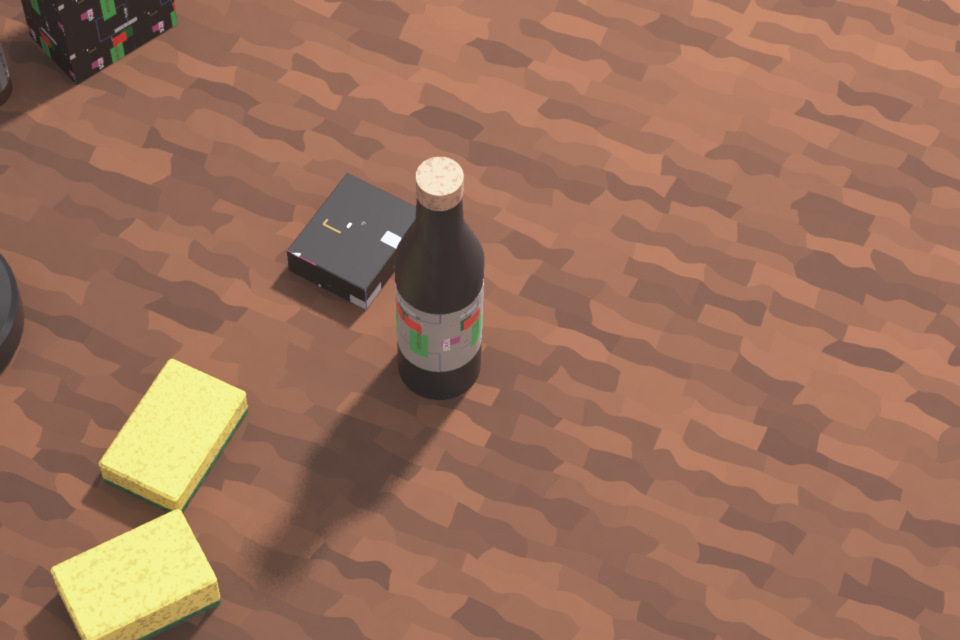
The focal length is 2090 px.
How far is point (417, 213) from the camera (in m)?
1.336
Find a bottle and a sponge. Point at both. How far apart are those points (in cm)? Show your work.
Bottle: pixel (439, 288), depth ~ 137.0 cm
Sponge: pixel (138, 582), depth ~ 137.0 cm
Gap in the image plane ~ 27.6 cm
Depth gap = 137.0 - 137.0 = 0.0 cm
Total distance = sqrt(gap in the image plane**2 + depth gap**2) = sqrt(27.6**2 + 0.0**2) = 27.6 cm
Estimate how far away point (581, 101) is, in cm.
163.6
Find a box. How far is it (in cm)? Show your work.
Location: (352, 241)
Opposite edges: (326, 289), (378, 188)
Size in pixels = sqrt((378 - 326)**2 + (289 - 188)**2) = 114 px
Real size ~ 8.7 cm
Distance = focal length * real size / size in pixels = 2090 * 8.7 / 114 = 159.5 cm
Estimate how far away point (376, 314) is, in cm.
152.8
